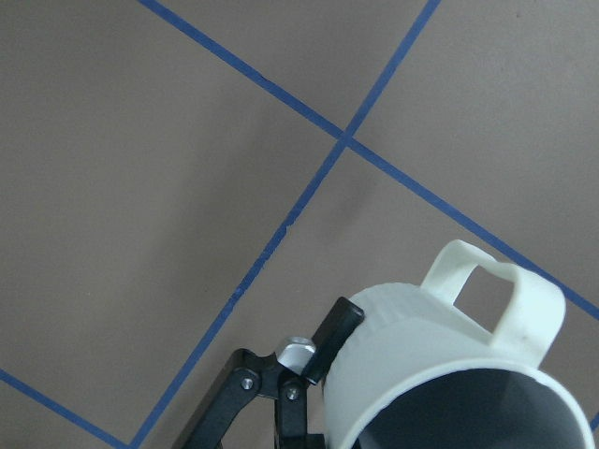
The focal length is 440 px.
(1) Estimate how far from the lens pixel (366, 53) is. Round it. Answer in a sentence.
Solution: Pixel (366, 53) sits about 16 inches away.
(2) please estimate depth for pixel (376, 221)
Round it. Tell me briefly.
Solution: Estimated at 17 inches.
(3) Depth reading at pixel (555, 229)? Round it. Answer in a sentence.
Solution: It's about 17 inches away.
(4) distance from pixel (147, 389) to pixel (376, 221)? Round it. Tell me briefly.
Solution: About 11 inches.
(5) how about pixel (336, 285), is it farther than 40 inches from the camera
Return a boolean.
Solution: False
